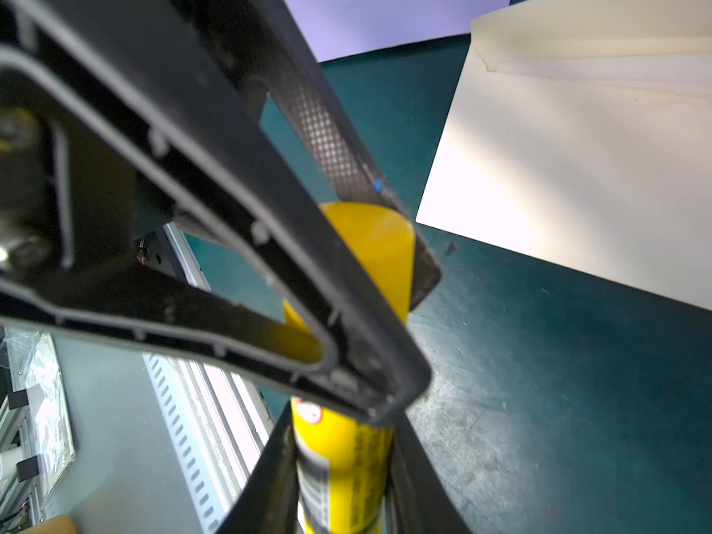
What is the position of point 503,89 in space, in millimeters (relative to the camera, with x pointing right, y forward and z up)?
(89, 184, 101)

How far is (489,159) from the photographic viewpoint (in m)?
0.187

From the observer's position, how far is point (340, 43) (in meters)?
0.238

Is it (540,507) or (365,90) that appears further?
(365,90)

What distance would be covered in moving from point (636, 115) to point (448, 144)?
9.0cm

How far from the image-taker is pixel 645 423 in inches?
6.20

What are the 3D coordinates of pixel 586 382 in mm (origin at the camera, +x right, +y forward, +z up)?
(117, 167, -55)

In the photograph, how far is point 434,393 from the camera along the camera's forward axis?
0.200 m

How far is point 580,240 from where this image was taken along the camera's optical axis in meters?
0.168

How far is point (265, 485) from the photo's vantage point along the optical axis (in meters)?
0.071

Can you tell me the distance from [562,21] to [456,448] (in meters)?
0.224

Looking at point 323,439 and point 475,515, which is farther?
point 475,515

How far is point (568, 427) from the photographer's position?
17.0 cm

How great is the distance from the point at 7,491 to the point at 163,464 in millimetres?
408

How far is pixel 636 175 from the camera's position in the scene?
0.517ft

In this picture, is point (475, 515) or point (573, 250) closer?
point (573, 250)
